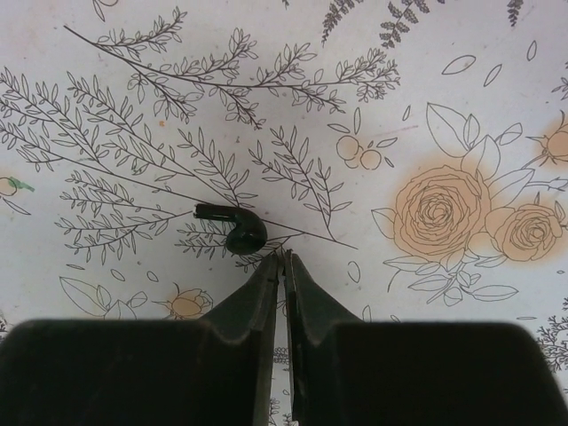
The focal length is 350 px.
Operator: Farther one, the spot at pixel (321, 325) or the spot at pixel (521, 18)?
A. the spot at pixel (321, 325)
B. the spot at pixel (521, 18)
Robot: B.
Operator: Camera-to-spot at pixel (512, 218) range?
A. 5.7 inches
B. 19.3 inches
C. 8.6 inches
D. 12.9 inches
Robot: A.
Operator: I'm checking: the spot at pixel (75, 128) further than 3 inches from the camera?
A. No
B. Yes
Robot: B.
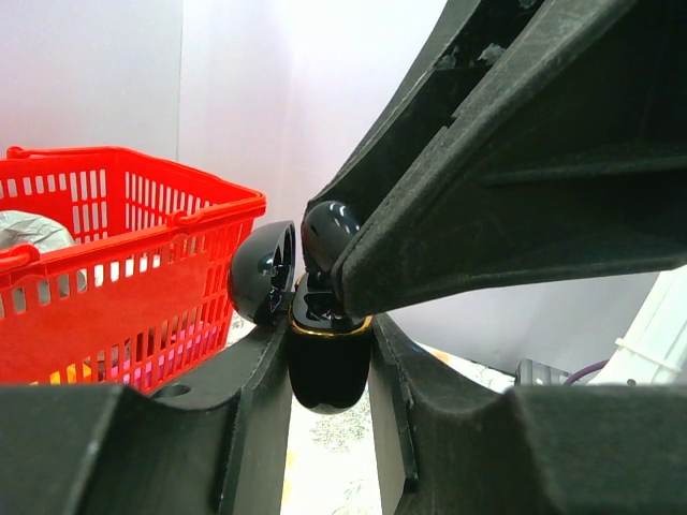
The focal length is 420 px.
Operator: Farther one, the spot at pixel (64, 251) or the spot at pixel (193, 427)?
A. the spot at pixel (64, 251)
B. the spot at pixel (193, 427)
Robot: A.
Operator: Camera-to-spot at pixel (262, 292) range?
A. 4.1 inches
B. 7.4 inches
Robot: A.
Operator: I'm checking: the spot at pixel (227, 146) further than 20 inches from the camera?
A. No
B. Yes
Robot: B.
